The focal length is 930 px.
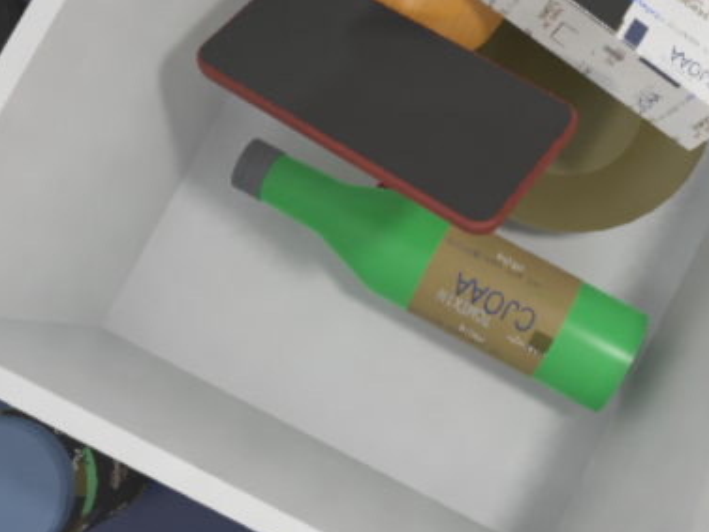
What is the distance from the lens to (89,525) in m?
0.450

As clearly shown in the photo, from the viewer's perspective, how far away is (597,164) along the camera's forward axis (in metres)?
0.521

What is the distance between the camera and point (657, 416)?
436mm

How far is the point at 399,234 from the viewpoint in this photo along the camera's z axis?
0.477m

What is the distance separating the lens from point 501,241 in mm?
485

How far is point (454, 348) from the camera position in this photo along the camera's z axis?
0.529m

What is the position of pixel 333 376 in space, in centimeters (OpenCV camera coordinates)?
(-1.1, 6.3, 53.2)

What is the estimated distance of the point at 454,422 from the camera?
1.724ft

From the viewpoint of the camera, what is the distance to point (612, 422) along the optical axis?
1.689ft

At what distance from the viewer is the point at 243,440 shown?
408 mm

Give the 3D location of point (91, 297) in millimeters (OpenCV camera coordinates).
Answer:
(-135, 17, 503)
